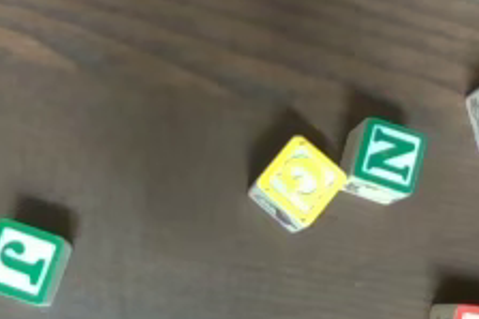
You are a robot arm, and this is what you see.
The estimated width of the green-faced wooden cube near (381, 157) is 3.3 cm.
